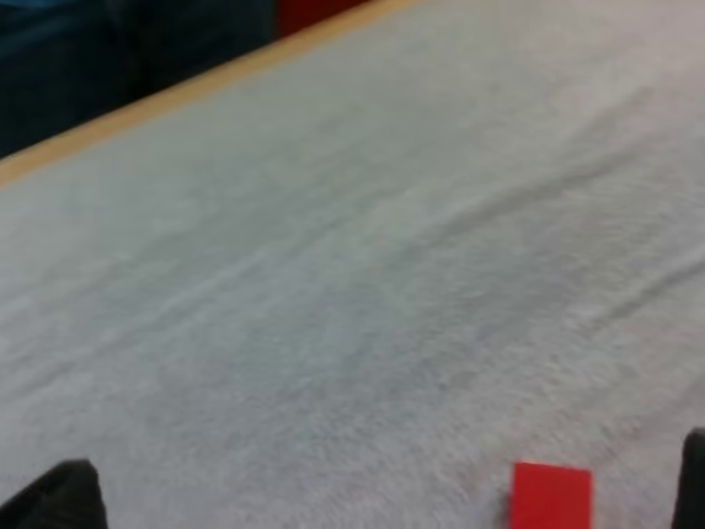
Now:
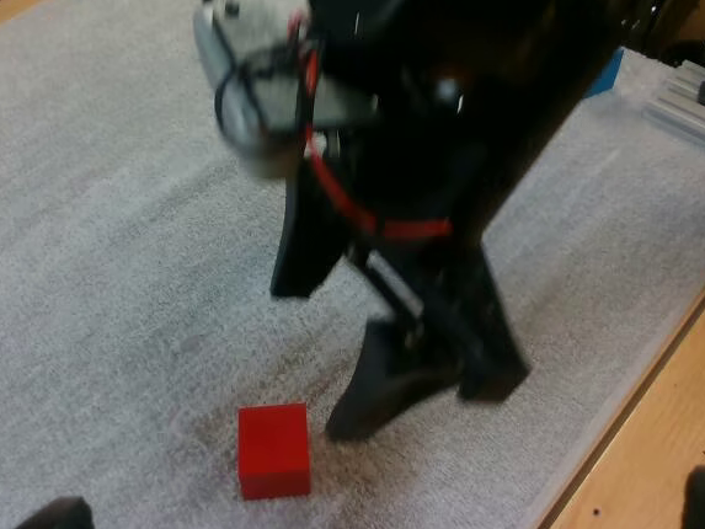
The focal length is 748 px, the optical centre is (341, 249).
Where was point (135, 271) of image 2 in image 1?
[412, 295]
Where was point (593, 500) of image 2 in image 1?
out of view
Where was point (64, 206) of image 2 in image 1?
[349, 222]
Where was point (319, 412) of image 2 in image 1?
[609, 483]
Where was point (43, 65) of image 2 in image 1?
[342, 89]
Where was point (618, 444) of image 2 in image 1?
out of view
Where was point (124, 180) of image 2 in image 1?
[409, 202]
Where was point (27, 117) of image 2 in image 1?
[323, 136]
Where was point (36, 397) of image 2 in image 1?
[304, 409]
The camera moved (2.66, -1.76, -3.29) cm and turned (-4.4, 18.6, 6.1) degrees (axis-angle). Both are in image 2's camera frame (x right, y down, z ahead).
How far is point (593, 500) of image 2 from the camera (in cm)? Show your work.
Same point in image 1: out of view, so can't triangulate
Estimated depth ~ 41.5 cm
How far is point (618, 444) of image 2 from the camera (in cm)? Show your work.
Same point in image 1: out of view, so can't triangulate
Estimated depth ~ 43.9 cm
